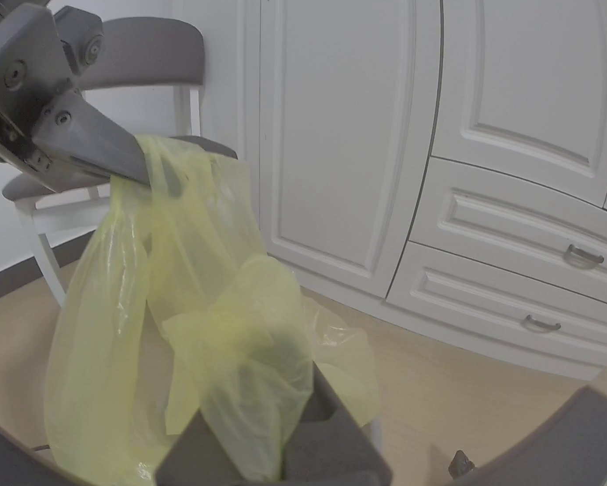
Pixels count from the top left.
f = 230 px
Checking: how far is the spot at [361, 123] from my camera right now?
about 16.6in
Determine whether the spot at [134, 117] or the spot at [406, 110] is closer to the camera.
the spot at [406, 110]
Camera-to-spot at [140, 107] range?
about 26.2in
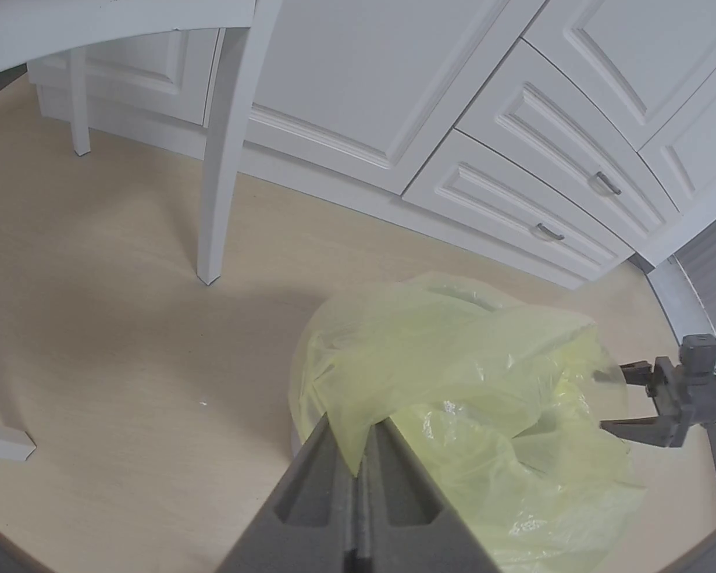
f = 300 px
Checking: how far is the spot at [189, 224] from my camera right now?
about 17.6in
Determine whether the spot at [244, 501] or the spot at [202, 21] is closer to the camera.
the spot at [202, 21]
Camera-to-spot at [569, 207] range?
about 23.8in
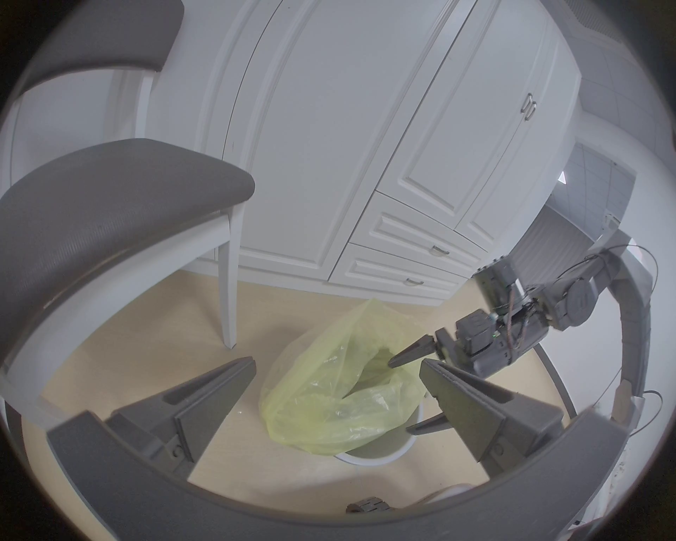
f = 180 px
Checking: how far is the spot at [356, 203] from my camera right now?
about 19.7in
Determine whether the spot at [300, 176] or the spot at [459, 359] is closer to the camera.
the spot at [459, 359]
Camera-to-spot at [403, 178] range?
about 18.5in
